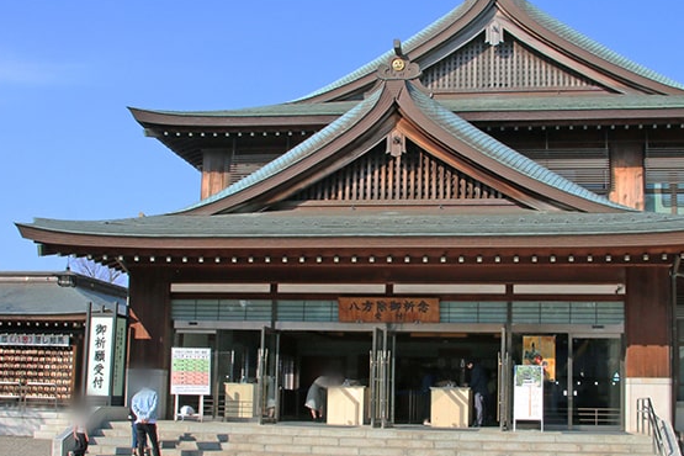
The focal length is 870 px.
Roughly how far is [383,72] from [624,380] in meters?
8.81

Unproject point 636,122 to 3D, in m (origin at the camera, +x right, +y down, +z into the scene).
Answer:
(8.09, -2.90, 23.64)

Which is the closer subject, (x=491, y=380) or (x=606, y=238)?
(x=606, y=238)

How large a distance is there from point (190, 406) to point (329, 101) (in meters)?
11.3

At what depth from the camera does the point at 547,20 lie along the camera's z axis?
2737 cm

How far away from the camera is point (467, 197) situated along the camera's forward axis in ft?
65.7

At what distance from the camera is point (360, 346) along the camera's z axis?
76.8 ft

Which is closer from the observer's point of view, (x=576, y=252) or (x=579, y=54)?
(x=576, y=252)

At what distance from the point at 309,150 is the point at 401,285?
389 centimetres

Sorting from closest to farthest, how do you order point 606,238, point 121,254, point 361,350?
point 606,238 < point 121,254 < point 361,350

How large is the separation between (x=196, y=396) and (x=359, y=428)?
167 inches

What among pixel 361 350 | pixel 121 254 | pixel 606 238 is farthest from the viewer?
pixel 361 350

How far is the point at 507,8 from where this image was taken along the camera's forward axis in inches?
1047

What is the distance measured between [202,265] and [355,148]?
446cm

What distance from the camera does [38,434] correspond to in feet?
82.8

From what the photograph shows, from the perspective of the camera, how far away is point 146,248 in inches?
756

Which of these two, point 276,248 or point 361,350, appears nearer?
point 276,248

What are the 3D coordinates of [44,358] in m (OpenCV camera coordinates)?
(-9.07, 4.00, 27.24)

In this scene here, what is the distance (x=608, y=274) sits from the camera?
60.6ft

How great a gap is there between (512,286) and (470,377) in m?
3.68

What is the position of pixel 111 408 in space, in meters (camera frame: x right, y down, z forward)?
(-5.05, 3.97, 19.37)

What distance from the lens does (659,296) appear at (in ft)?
59.7

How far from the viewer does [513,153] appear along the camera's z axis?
21.6 meters
